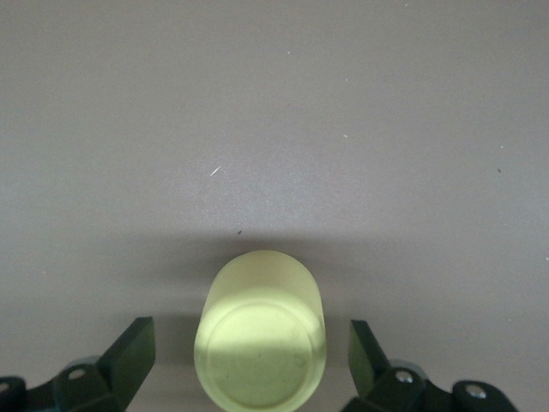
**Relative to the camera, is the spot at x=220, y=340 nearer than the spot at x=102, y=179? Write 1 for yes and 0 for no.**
1

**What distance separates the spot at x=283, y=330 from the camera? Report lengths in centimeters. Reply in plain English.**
Somewhere near 13.7cm.

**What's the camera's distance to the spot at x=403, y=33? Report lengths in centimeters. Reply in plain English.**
Estimated at 23.1cm.

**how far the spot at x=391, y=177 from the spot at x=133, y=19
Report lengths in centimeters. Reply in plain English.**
The distance is about 20.8cm.

